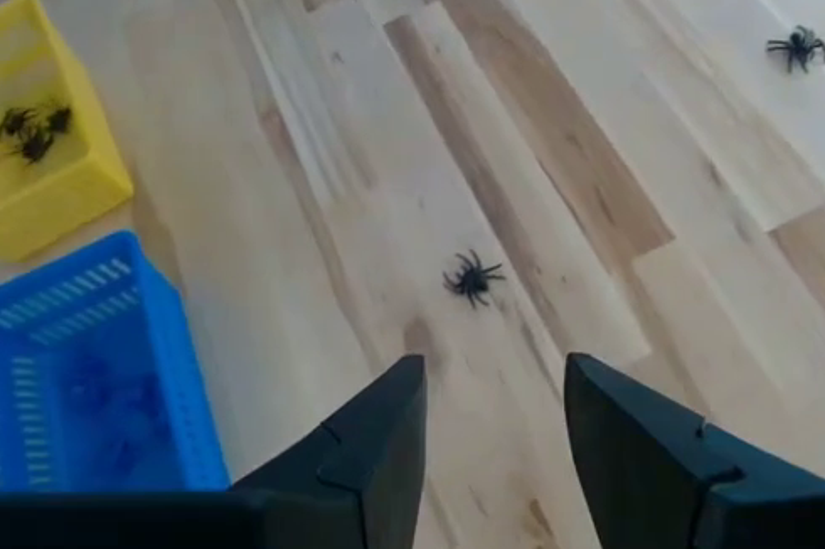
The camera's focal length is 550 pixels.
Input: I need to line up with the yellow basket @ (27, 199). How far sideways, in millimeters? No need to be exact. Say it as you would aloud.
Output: Two hundred forty-six millimetres to the left
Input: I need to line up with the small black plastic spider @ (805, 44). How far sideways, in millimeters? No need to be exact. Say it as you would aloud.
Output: Two hundred six millimetres to the right
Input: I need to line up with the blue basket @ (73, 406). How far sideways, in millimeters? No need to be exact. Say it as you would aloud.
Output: Two hundred twenty-eight millimetres to the left
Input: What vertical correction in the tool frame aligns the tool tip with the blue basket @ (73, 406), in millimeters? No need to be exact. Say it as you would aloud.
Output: One hundred twenty millimetres down
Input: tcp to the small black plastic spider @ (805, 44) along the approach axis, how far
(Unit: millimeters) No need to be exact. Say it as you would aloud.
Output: Two hundred sixty-seven millimetres
